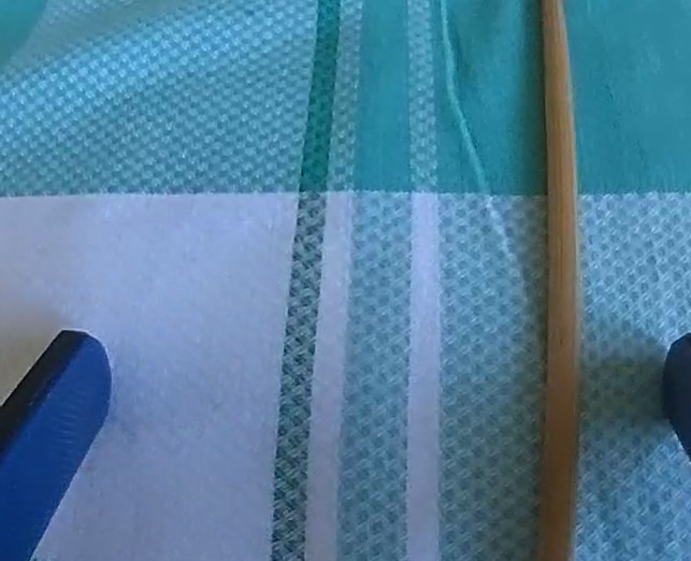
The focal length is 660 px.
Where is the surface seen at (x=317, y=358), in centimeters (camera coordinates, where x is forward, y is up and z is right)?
(11.6, -1.4, -0.5)

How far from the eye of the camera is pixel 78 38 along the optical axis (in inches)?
5.91

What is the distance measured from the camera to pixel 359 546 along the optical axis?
102mm

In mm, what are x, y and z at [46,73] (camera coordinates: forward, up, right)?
(146, 48, -74)

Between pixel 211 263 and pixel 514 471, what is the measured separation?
66 millimetres

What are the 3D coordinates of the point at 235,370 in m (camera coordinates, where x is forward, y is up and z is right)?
(0.116, -0.016, -0.019)

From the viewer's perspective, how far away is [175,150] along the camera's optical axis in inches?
5.30

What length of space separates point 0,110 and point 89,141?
3.0 cm

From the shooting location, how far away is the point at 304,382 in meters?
0.114

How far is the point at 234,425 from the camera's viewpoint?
0.366 feet

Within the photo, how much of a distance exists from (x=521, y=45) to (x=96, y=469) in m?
0.126

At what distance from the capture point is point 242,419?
0.112 metres

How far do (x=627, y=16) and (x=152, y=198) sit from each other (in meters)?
0.119

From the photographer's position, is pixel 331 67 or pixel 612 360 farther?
pixel 331 67

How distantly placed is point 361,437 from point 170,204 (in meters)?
0.059

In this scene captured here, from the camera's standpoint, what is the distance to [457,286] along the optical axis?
11.9 centimetres

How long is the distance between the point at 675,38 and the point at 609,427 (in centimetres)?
9.7

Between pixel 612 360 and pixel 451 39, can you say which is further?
pixel 451 39

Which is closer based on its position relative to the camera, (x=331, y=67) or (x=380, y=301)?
(x=380, y=301)

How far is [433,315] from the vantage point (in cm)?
11.7

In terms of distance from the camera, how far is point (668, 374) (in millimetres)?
105
